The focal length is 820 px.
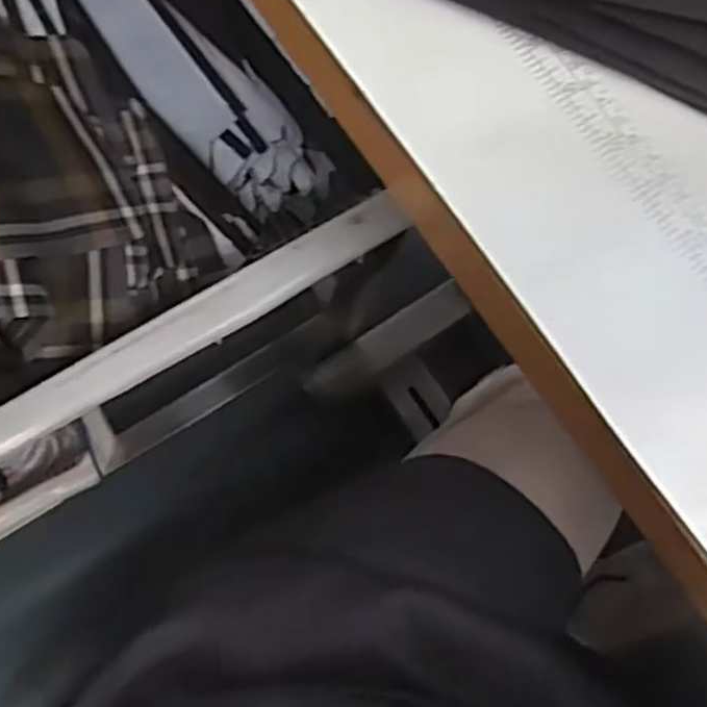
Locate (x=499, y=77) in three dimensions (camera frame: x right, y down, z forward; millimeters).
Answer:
(60, -114, 333)

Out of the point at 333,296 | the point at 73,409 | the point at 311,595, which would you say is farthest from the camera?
the point at 333,296

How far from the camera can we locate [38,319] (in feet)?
1.439

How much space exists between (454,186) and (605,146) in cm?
6.9

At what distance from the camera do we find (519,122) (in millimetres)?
330

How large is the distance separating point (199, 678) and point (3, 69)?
0.364 meters

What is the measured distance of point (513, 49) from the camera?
33.7 cm

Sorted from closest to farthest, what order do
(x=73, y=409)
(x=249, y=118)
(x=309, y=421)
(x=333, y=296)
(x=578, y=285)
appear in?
(x=578, y=285) < (x=73, y=409) < (x=249, y=118) < (x=333, y=296) < (x=309, y=421)

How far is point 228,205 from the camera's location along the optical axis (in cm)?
52.4

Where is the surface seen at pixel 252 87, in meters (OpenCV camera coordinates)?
(-0.068, -0.179, 0.535)

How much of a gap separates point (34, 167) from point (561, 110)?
296 mm

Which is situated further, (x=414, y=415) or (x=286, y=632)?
(x=414, y=415)

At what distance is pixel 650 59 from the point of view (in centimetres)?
33.9

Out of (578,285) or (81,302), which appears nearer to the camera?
(578,285)

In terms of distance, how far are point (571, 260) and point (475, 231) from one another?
0.130 feet

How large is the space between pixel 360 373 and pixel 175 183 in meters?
0.518

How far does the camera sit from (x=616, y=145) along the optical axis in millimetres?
334

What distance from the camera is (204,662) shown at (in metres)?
0.411

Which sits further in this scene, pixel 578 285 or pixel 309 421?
pixel 309 421

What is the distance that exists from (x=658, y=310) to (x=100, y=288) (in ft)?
0.987

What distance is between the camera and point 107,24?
1.791 feet

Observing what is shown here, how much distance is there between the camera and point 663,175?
0.333 m

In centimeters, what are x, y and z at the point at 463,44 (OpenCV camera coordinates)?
(4.6, -12.9, 33.6)
